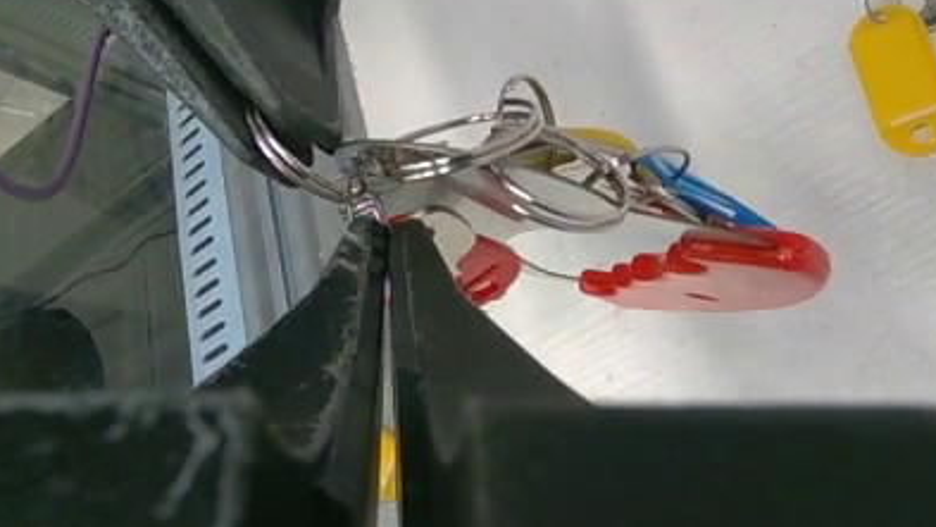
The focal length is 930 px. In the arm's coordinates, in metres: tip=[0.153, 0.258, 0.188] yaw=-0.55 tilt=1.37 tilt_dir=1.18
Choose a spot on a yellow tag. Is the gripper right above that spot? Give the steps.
Yellow tag: pixel (906, 84)
Going straight down, the gripper lands at: (759, 381)
Gap right in the image ≈ 0.058 m
Gap up in the image ≈ 0.078 m
Image right, in the arm's axes = (cos(yaw), sin(yaw)) = (cos(-0.55), sin(-0.55)) = (0.853, -0.523)
Image up, in the arm's axes = (-sin(yaw), cos(yaw)) = (0.523, 0.853)
Move = gap right · image right + gap up · image up = 0.058 · (0.853, -0.523) + 0.078 · (0.523, 0.853) = (0.090, 0.036) m
New position = tip + move = (0.153, 0.258) + (0.090, 0.036) = (0.243, 0.294) m
Distance to move = √(0.090² + 0.036²) = 0.097 m
Lined up (within 0.02 m)? 0.097 ≥ 0.02, so no
